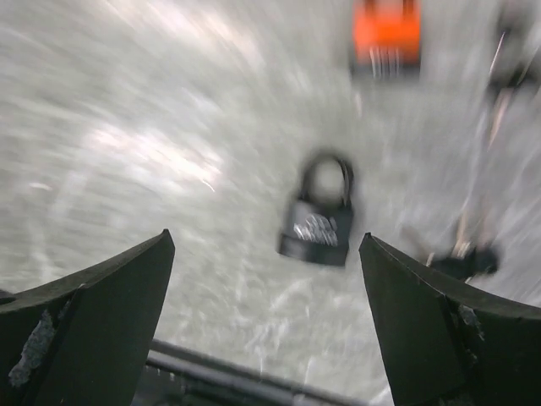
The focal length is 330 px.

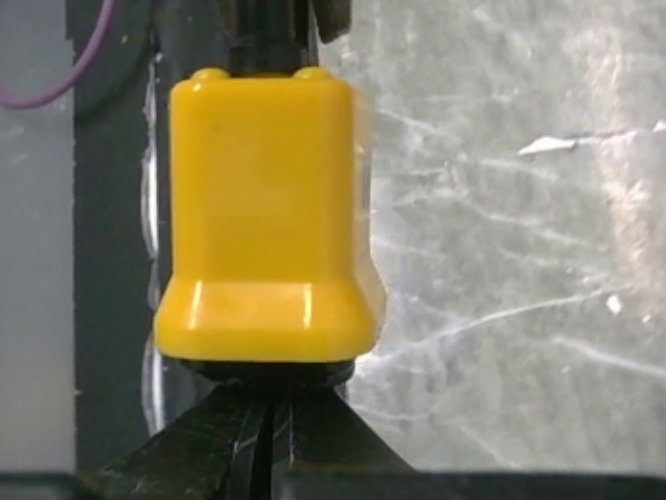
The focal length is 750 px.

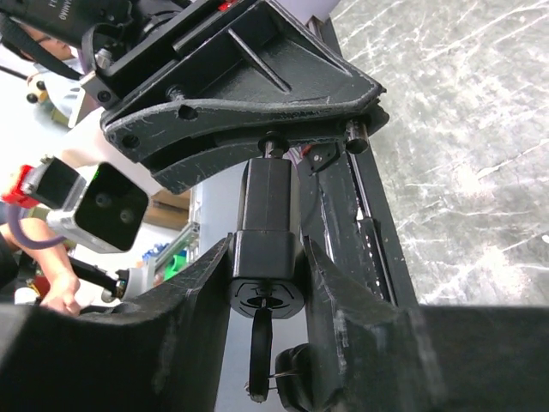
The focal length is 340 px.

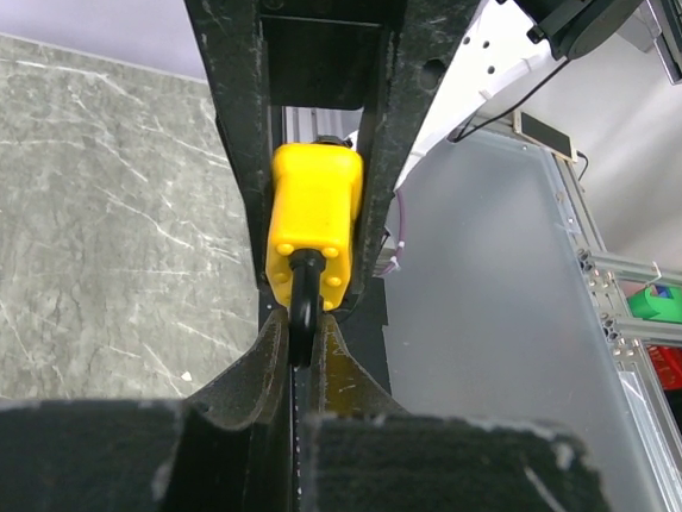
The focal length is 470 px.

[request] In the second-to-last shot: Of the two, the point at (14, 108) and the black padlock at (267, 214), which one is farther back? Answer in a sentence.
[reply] Of the two, the point at (14, 108) and the black padlock at (267, 214), the farther is the point at (14, 108).
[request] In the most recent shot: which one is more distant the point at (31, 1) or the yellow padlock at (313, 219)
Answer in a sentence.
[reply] Of the point at (31, 1) and the yellow padlock at (313, 219), the more distant from the viewpoint is the point at (31, 1).
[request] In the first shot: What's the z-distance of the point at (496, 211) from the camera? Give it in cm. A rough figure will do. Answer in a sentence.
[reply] The photo places the point at (496, 211) at a depth of 26 centimeters.
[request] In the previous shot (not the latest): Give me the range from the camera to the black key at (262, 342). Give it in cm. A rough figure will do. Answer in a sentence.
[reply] The camera's distance to the black key at (262, 342) comes out to 11 centimeters.
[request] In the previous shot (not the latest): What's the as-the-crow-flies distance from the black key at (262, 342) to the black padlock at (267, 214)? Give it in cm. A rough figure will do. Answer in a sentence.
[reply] A straight line from the black key at (262, 342) to the black padlock at (267, 214) would be 4 centimeters long.
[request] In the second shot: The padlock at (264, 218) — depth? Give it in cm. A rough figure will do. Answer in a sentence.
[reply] The camera is separated from the padlock at (264, 218) by 9 centimeters.
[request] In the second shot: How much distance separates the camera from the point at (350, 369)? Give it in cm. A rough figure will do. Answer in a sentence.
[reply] The estimated depth of the point at (350, 369) from the camera is 10 centimeters.
